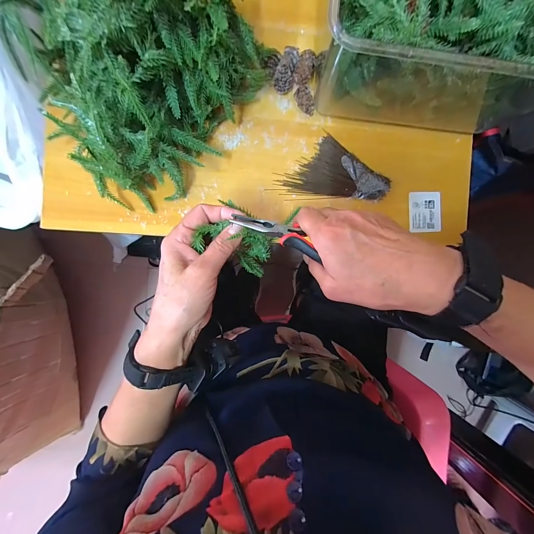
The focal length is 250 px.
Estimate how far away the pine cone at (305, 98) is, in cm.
33.6
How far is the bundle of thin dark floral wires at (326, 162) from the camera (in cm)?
34.5
